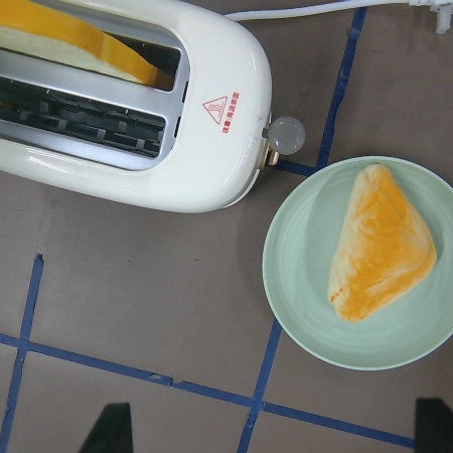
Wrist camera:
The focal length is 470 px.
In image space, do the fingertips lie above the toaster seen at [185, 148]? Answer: no
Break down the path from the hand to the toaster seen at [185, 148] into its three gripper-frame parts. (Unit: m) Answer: left 0.043; up 0.104; forward 0.138
